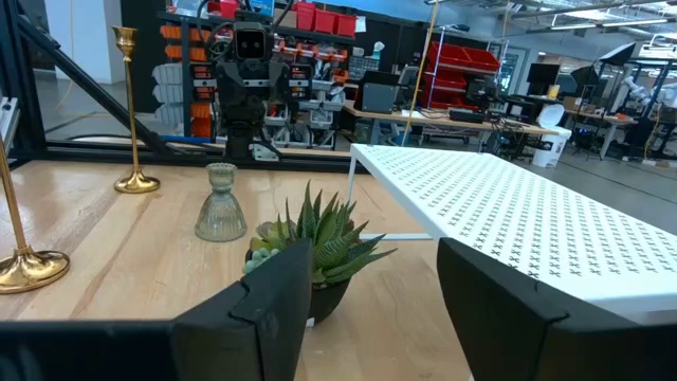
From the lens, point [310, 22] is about 2156 mm away.
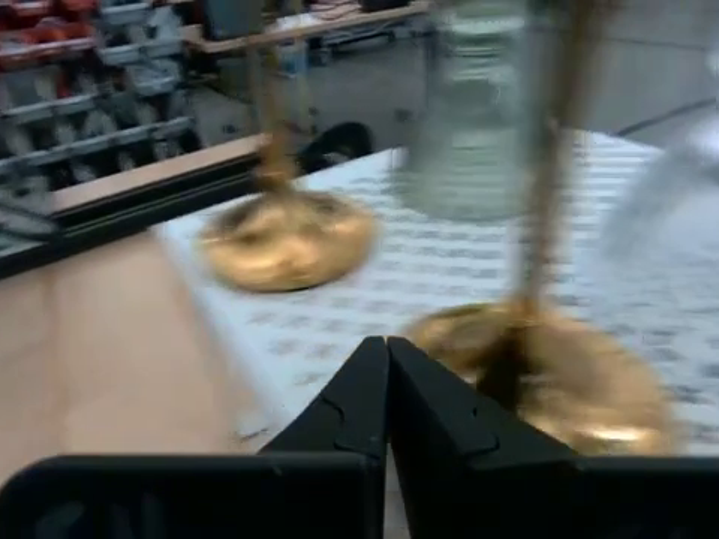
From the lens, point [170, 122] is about 1991 mm away.
